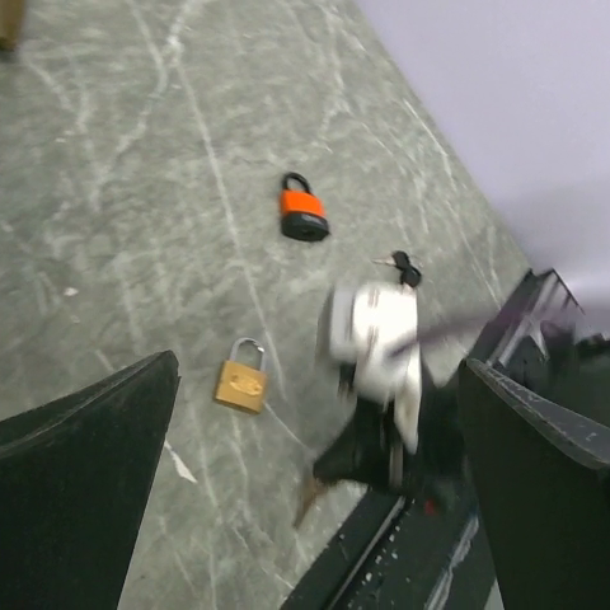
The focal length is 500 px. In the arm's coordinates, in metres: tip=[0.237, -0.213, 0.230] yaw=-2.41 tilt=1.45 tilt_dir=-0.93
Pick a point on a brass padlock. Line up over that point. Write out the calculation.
Brass padlock: at (242, 384)
Going straight down, the gripper lands at: (114, 482)
Gap right in the image ≈ 0.071 m
Gap up in the image ≈ 0.077 m
Image right, in the arm's axes = (cos(yaw), sin(yaw)) = (cos(-2.41), sin(-2.41)) = (-0.744, -0.668)
Image up, in the arm's axes = (-sin(yaw), cos(yaw)) = (0.668, -0.744)
Move = gap right · image right + gap up · image up = 0.071 · (-0.744, -0.668) + 0.077 · (0.668, -0.744) = (-0.001, -0.105) m
Goal = tip + move = (0.237, -0.213) + (-0.001, -0.105) = (0.236, -0.318) m
Length of the move = √((-0.001)² + (-0.105)²) = 0.105 m
Lined up before moving (within 0.02 m)? 0.105 ≥ 0.02, so no
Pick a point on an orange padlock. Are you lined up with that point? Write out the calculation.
Orange padlock: at (304, 223)
Going straight down, the gripper lands at: (114, 482)
Gap right in the image ≈ 0.106 m
Gap up in the image ≈ 0.238 m
Image right, in the arm's axes = (cos(yaw), sin(yaw)) = (cos(-2.41), sin(-2.41)) = (-0.744, -0.668)
Image up, in the arm's axes = (-sin(yaw), cos(yaw)) = (0.668, -0.744)
Move = gap right · image right + gap up · image up = 0.106 · (-0.744, -0.668) + 0.238 · (0.668, -0.744) = (0.080, -0.248) m
Goal = tip + move = (0.237, -0.213) + (0.080, -0.248) = (0.317, -0.461) m
Length of the move = √(0.080² + (-0.248)²) = 0.261 m
Lined up (within 0.02 m)? 0.261 ≥ 0.02, so no
